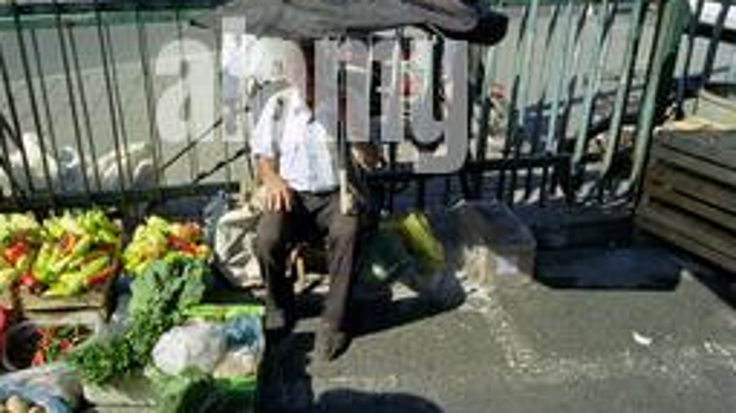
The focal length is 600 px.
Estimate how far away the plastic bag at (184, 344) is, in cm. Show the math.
Opposite edges: (152, 349), (225, 349)
Physical span: about 33.7 cm
Span in the image = 225 - 152 = 73 px
Distance = focal length * physical span / span in the image = 600 * 33.7 / 73 = 277.0 cm
